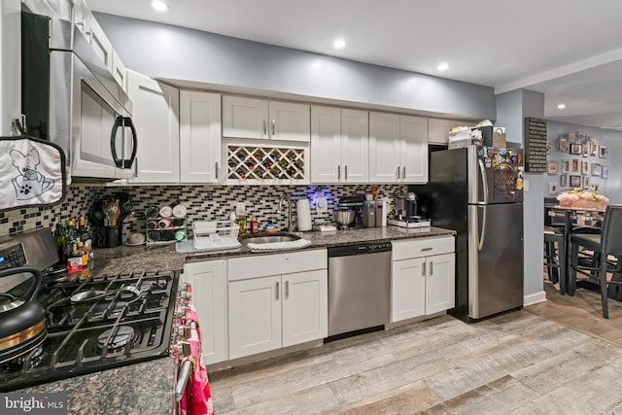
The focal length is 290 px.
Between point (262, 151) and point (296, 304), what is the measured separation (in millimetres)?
1336

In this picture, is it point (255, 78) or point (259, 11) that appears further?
point (255, 78)

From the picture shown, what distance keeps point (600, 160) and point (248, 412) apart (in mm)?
7595

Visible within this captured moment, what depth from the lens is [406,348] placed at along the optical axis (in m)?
2.44

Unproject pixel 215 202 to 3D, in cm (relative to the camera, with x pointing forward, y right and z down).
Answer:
(264, -86, -4)

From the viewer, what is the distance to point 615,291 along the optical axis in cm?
347

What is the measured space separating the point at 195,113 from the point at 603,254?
164 inches

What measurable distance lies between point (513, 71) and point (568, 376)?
2.68 m

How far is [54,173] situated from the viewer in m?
0.85

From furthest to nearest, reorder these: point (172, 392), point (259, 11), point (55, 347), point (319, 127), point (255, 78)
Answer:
point (319, 127), point (255, 78), point (259, 11), point (55, 347), point (172, 392)

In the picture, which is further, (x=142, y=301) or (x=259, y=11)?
(x=259, y=11)

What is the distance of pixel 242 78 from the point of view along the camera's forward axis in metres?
2.27

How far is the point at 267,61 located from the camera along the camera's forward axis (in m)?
2.34

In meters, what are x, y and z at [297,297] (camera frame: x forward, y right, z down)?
(2.30, -0.10, 0.71)

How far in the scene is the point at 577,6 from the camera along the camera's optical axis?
1890 millimetres

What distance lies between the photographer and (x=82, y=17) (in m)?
1.25

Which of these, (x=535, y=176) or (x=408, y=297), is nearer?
(x=408, y=297)

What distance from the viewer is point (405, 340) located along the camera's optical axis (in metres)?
2.56

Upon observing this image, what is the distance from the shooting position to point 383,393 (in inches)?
75.5

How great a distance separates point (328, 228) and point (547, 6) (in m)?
2.25

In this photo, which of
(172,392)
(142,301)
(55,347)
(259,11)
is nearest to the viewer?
(172,392)

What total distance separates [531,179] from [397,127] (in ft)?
5.41

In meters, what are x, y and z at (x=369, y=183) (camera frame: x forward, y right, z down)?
(3.00, 0.60, -0.25)
